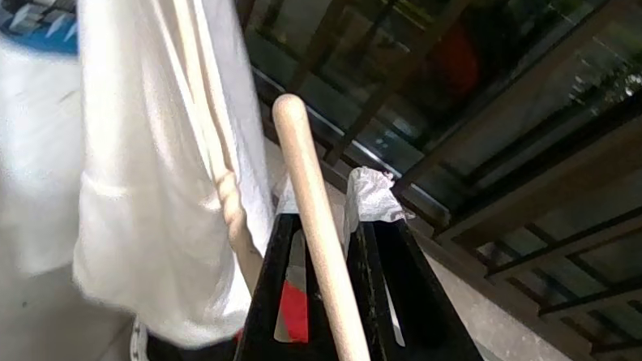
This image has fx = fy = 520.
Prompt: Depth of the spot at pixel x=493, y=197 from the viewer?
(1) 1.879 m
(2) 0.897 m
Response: (2) 0.897 m

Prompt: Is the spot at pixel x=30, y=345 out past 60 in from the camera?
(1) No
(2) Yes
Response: (1) No

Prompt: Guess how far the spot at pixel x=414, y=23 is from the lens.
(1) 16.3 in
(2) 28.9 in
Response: (2) 28.9 in

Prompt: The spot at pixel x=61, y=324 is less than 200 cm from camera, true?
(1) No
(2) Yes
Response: (2) Yes

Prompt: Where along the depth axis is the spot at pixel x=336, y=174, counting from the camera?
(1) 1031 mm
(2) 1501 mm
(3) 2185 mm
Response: (1) 1031 mm

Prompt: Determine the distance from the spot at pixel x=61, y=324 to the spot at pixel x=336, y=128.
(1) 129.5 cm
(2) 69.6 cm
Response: (2) 69.6 cm

